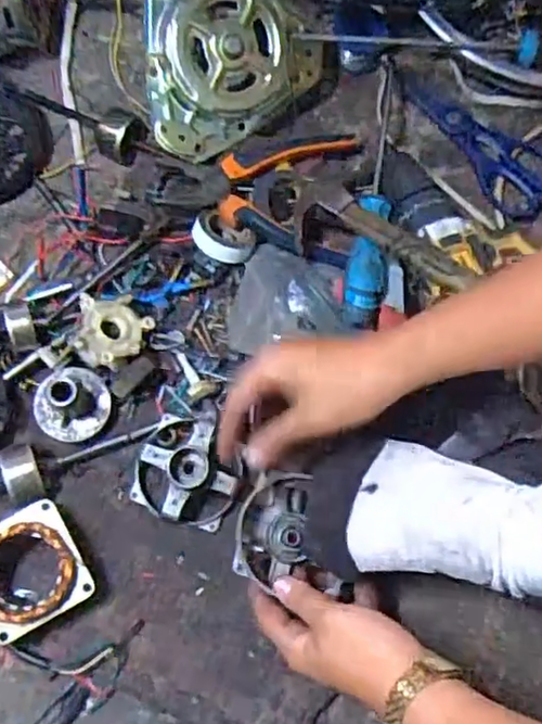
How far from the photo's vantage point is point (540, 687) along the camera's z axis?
0.512 metres

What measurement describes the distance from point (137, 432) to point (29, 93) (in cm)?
34.6

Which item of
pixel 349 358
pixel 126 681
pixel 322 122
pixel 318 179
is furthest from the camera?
pixel 322 122

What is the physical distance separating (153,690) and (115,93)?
0.520 meters

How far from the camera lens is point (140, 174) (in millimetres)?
629

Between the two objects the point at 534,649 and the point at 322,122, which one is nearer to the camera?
the point at 534,649

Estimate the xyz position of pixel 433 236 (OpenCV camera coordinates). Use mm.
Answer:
(128, -100, 561)

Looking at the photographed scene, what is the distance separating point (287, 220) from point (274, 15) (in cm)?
16.9

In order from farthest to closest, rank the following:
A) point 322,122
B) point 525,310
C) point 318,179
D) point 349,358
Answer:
point 322,122
point 318,179
point 349,358
point 525,310

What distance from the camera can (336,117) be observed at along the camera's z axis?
2.206ft

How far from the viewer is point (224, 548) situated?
20.58 inches

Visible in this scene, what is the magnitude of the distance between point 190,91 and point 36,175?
170 mm

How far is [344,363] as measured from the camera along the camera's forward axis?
1.402 feet

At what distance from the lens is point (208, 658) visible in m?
0.499

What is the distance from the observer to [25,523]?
0.479 metres

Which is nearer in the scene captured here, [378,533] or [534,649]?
[378,533]

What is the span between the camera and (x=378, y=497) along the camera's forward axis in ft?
1.502

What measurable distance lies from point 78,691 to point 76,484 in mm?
147

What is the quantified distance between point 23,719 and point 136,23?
0.632 m

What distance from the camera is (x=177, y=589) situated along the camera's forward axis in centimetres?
50.9

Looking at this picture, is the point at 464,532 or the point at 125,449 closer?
the point at 464,532

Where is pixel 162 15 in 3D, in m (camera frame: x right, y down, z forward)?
(-0.091, -0.288, 0.582)

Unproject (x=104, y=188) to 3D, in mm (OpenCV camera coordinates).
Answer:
(-151, -157, 628)
